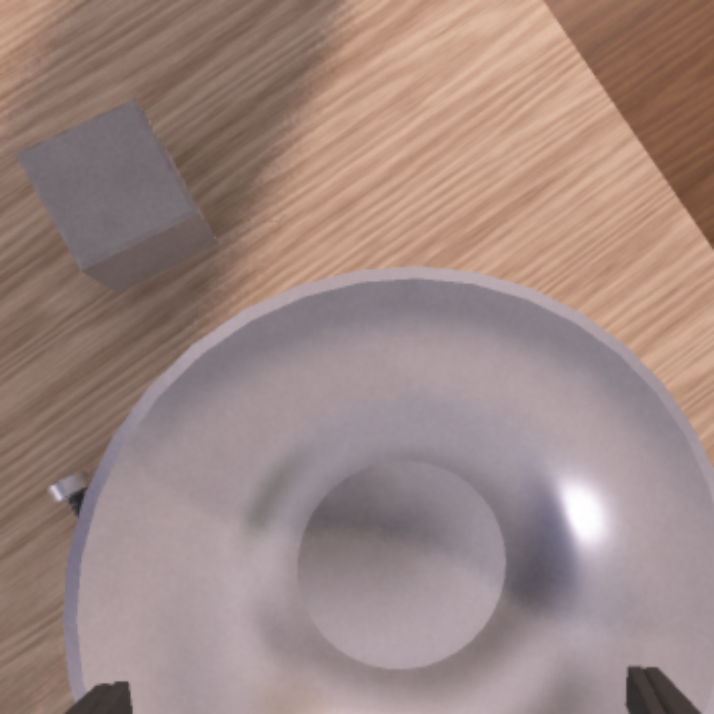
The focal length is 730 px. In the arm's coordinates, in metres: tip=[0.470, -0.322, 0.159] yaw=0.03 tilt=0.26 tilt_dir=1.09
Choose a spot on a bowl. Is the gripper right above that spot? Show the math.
Bowl: at (398, 598)
Spot straight below the gripper: (361, 569)
Offset right in the image ~ 0.011 m
Offset up in the image ~ -0.010 m
Image right, in the arm's axes = (cos(yaw), sin(yaw)) = (cos(0.03), sin(0.03)) = (1.000, 0.030)
Image up, in the arm's axes = (-sin(yaw), cos(yaw)) = (-0.030, 1.000)
Move = offset right * image right + offset up * image up = 0.011 * (1.000, 0.030) + (-0.010) * (-0.030, 1.000) = (0.011, -0.010) m
Goal = tip + move = (0.470, -0.322) + (0.011, -0.010) = (0.481, -0.332) m
Length of the move = sqrt(0.011**2 + (-0.010)**2) = 0.015 m
Lined up (within 0.02 m)? 0.015 < 0.02, so yes
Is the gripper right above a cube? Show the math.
Cube: at (117, 198)
Spot straight below the gripper: (361, 569)
Offset right in the image ~ -0.061 m
Offset up in the image ~ 0.105 m
Image right, in the arm's axes = (cos(yaw), sin(yaw)) = (cos(0.03), sin(0.03)) = (1.000, 0.030)
Image up, in the arm's axes = (-sin(yaw), cos(yaw)) = (-0.030, 1.000)
Move = offset right * image right + offset up * image up = -0.061 * (1.000, 0.030) + 0.105 * (-0.030, 1.000) = (-0.064, 0.103) m
Goal = tip + move = (0.470, -0.322) + (-0.064, 0.103) = (0.406, -0.219) m
Length of the move = sqrt((-0.064)**2 + 0.103**2) = 0.121 m
Lined up (within 0.02 m)? 0.121 >= 0.02, so no
